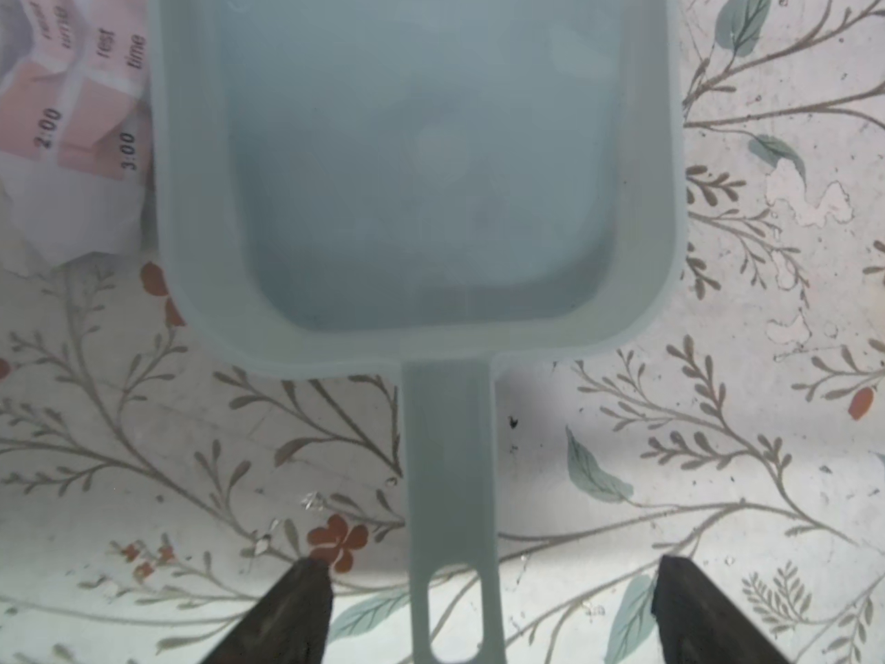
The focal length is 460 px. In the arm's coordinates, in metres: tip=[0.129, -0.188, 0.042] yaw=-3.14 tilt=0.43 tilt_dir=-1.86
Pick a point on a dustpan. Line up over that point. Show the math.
Dustpan: pixel (422, 146)
Spot straight below the gripper: (469, 497)
Offset right in the image: about -0.013 m
Offset up in the image: about 0.094 m
Image right, in the arm's axes = (cos(yaw), sin(yaw)) = (cos(-3.14), sin(-3.14)) = (-1.000, -0.002)
Image up, in the arm's axes = (-sin(yaw), cos(yaw)) = (0.002, -1.000)
Move = offset right * image right + offset up * image up = -0.013 * (-1.000, -0.002) + 0.094 * (0.002, -1.000) = (0.013, -0.094) m
Target = tip + move = (0.129, -0.188) + (0.013, -0.094) = (0.142, -0.282) m
Distance to move = sqrt(0.013^2 + (-0.094)^2) = 0.095 m
Lined up before moving (within 0.02 m)? 0.095 >= 0.02, so no
